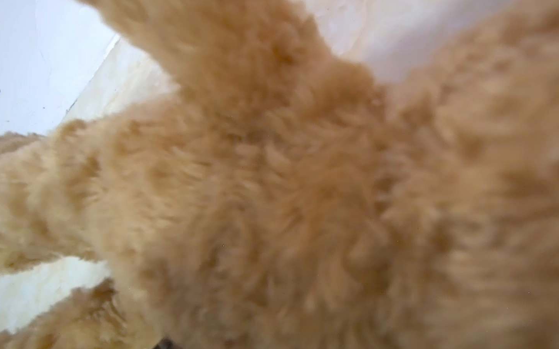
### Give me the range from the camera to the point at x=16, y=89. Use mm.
314 millimeters.

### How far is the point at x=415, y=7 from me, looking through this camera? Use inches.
5.2 inches.

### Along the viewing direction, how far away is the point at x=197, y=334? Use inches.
3.0 inches.

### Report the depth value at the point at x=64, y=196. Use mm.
87 millimeters.

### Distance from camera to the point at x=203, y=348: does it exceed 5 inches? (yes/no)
No.

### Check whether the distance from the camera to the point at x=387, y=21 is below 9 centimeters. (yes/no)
No.

